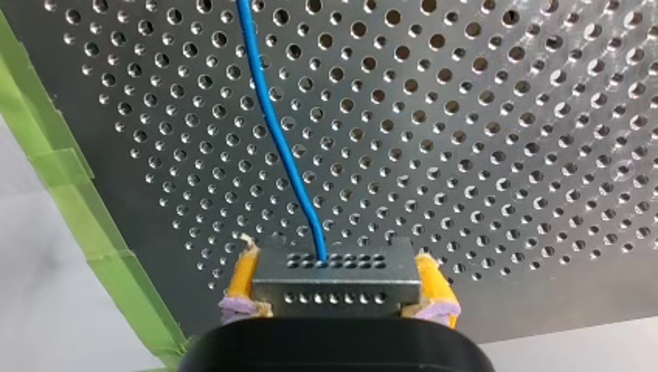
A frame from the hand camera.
Input: Measured from the camera, is the spot at pixel column 525, row 330 farther than the spot at pixel column 135, row 98? True or false?
Output: true
Input: How far is the green tape near column 70, row 192 from where the picture was taken? Roughly is fine.
Output: 34 centimetres
Input: 20 centimetres — is the spot at pixel column 626, row 149 closer than that to the camera? True or false?
Output: false
Input: What's the depth to the spot at pixel column 388, row 34? Roughly is fine.
Output: 27 centimetres
Input: Give me the depth of the spot at pixel column 59, row 161. Roughly is fine.
Output: 33 centimetres
Input: Of the spot at pixel column 187, row 82 and the spot at pixel column 6, row 343, which has the smaller depth?
Output: the spot at pixel column 187, row 82
Input: I need the actual distance from the green tape near column 70, row 192 to the spot at pixel column 135, row 98, not the on-screen one. Roughly is fine.
Output: 10 centimetres
